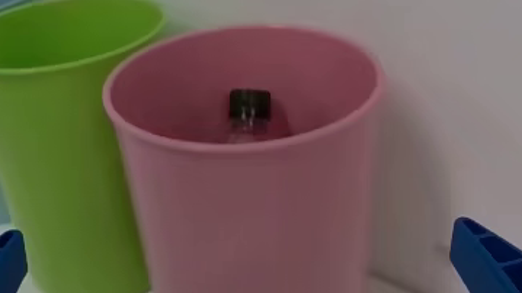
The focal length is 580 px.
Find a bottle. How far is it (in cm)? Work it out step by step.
Location: (249, 115)
Opposite edges: (229, 116), (285, 116)
Size in pixels = 285 − 229 = 56 px
True size ≈ 4.1 cm
Distance = focal length × true size ÷ size in pixels = 580 × 4.1 ÷ 56 = 42.5 cm
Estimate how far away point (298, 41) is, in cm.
39.5
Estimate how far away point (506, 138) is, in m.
0.363
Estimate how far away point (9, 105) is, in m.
0.380
